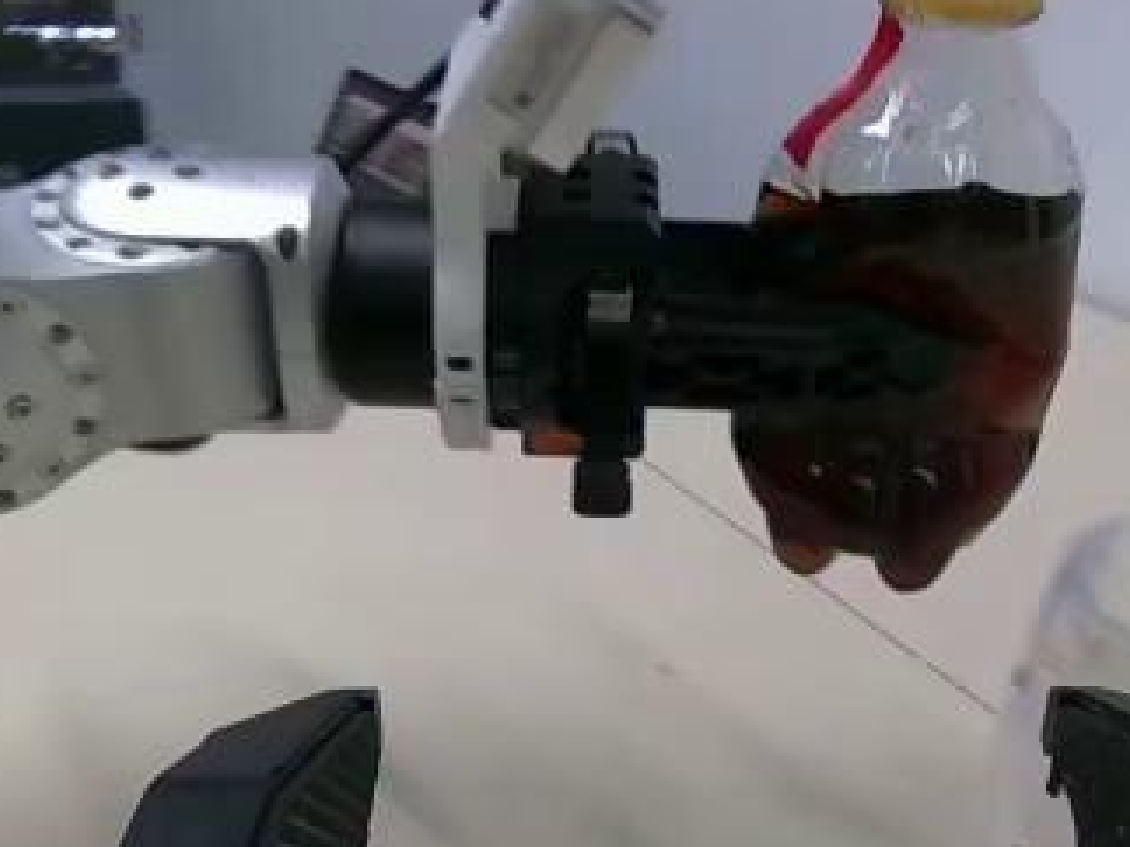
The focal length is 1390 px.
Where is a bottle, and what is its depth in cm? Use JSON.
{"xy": [921, 197], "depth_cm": 26.7}
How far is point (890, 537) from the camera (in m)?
0.32
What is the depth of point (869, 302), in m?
0.28
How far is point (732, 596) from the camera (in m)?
0.49
